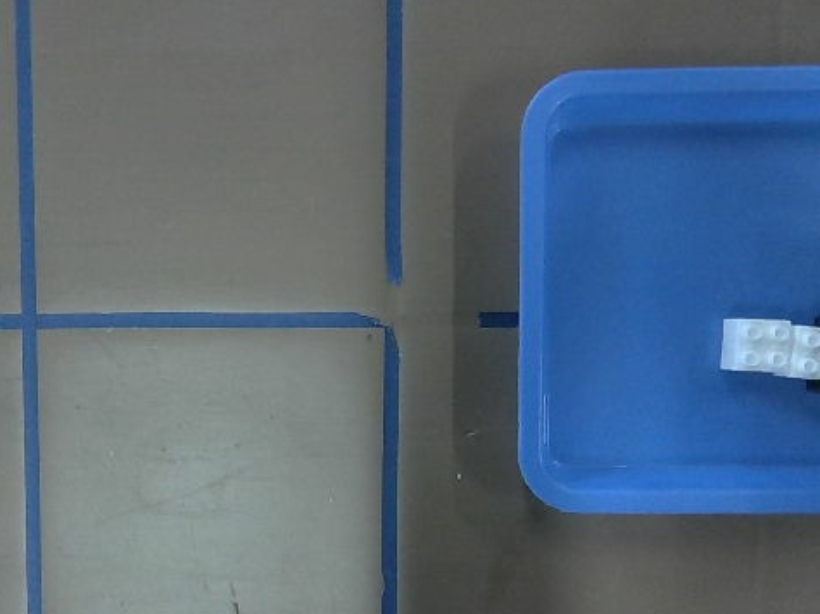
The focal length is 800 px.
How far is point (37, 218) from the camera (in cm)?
53.3
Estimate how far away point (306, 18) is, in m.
0.514
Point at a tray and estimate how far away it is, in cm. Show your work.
Position in the image: (677, 488)
Edges: (682, 69), (682, 513)
Size in the image = 513 - 69 = 444 px
Actual size ≈ 26.5 cm
Depth = focal length * actual size / size in the image = 800 * 26.5 / 444 = 47.7 cm
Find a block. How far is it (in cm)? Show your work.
Position in the image: (779, 345)
Edges: (780, 377), (787, 321)
Size in the image = sqrt((787 - 780)^2 + (377 - 321)^2) = 56 px
Actual size ≈ 3.5 cm
Depth = focal length * actual size / size in the image = 800 * 3.5 / 56 = 50.0 cm
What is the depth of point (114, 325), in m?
0.535
